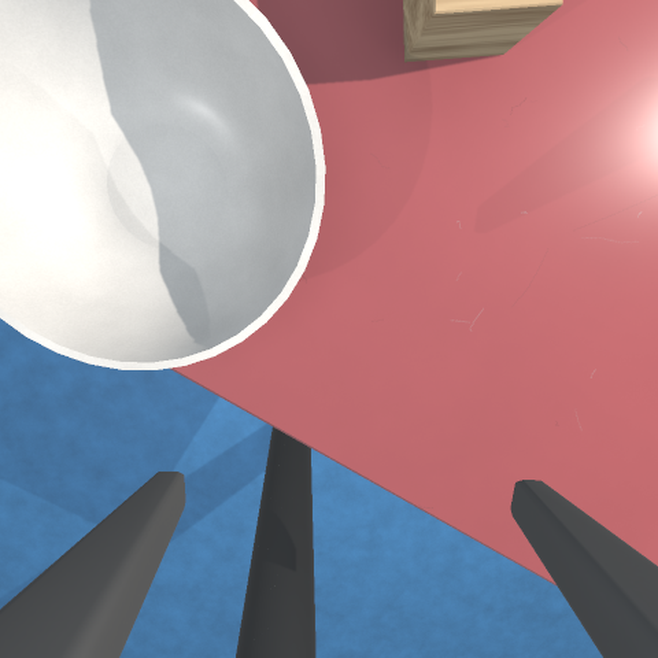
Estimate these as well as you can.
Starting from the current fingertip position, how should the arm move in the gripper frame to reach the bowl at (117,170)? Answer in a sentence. Head 0.090 m left, 0.077 m up and 0.106 m forward.
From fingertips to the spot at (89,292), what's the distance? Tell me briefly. 0.135 m away.
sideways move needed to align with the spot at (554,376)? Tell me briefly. Looks like 0.113 m right.
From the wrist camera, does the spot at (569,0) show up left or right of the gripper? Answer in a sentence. For the spot at (569,0), it's right.
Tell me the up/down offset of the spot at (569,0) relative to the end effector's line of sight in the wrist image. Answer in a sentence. I'd say 0.142 m up.
